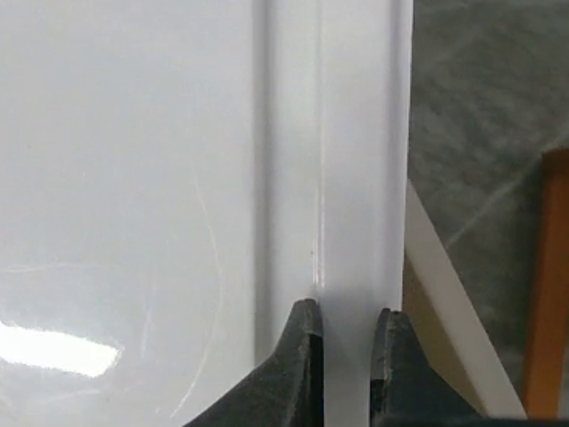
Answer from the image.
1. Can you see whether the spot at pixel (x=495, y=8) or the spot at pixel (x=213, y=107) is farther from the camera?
the spot at pixel (x=495, y=8)
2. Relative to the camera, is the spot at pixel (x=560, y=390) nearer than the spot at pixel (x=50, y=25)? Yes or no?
no
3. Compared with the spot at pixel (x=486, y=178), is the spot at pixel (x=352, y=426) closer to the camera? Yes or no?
yes
